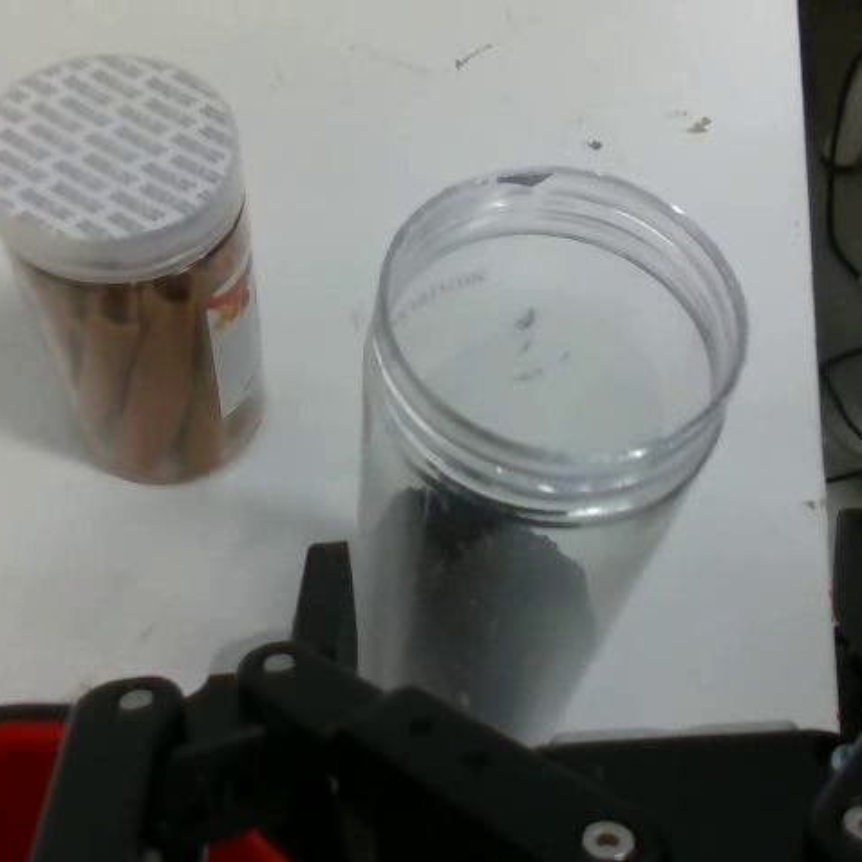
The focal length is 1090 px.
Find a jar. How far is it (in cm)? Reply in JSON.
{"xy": [555, 454], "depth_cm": 16.6}
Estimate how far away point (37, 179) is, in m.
0.261
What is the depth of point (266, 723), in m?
0.130
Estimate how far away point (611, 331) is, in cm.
18.3
